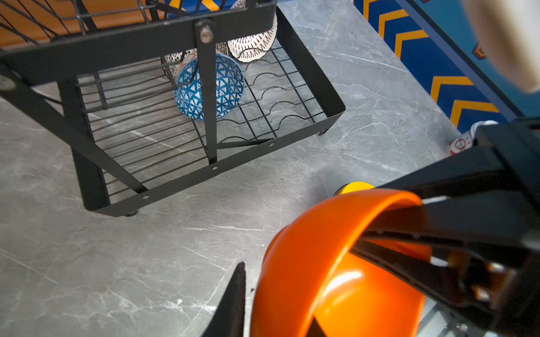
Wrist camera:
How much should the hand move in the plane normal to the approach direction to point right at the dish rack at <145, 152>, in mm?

203 left / 39 down

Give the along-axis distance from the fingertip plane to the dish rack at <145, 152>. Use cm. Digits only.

23.4

